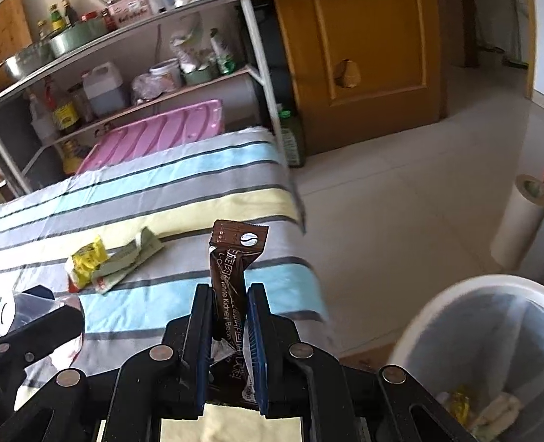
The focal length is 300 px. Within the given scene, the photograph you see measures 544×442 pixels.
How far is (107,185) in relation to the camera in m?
0.39

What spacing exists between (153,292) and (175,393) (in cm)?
19.1

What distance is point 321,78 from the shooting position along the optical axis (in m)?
1.07

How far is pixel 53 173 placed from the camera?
1.12 m

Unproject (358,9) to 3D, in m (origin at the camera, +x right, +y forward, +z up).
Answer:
(0.360, 0.915, 0.791)

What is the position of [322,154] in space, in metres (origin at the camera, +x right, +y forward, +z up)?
(0.223, 1.280, 0.285)

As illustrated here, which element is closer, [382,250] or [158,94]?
[382,250]

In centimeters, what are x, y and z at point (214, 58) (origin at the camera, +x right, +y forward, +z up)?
(-20.9, 107.7, 65.1)

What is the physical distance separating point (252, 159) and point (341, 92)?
0.94 meters

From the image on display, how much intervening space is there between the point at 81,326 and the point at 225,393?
85mm

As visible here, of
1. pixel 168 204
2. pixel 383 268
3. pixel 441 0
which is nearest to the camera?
pixel 168 204

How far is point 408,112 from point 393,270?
0.83 metres

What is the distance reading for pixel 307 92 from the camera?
3.614 feet

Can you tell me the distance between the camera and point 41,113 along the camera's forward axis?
3.092 feet

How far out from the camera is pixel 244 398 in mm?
97

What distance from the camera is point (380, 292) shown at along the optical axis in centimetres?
77.4

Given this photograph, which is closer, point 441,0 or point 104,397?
point 104,397

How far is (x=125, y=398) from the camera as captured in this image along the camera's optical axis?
0.06 m

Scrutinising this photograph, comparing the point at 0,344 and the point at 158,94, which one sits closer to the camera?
the point at 0,344

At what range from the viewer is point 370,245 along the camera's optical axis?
0.89 m

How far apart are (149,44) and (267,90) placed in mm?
624

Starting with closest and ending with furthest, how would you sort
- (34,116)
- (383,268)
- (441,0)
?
1. (383,268)
2. (34,116)
3. (441,0)

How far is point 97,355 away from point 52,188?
372 mm
